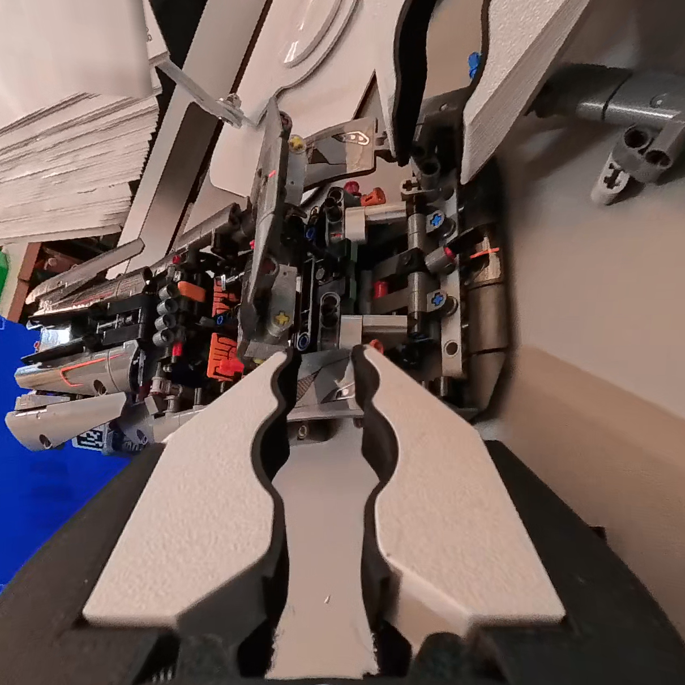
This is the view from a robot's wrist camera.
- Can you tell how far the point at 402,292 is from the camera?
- 7.1 inches.
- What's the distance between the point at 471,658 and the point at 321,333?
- 4.7 inches.
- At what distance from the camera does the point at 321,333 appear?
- 6.5 inches.
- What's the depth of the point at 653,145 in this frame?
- 5.2 inches.
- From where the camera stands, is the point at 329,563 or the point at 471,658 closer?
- The point at 471,658.
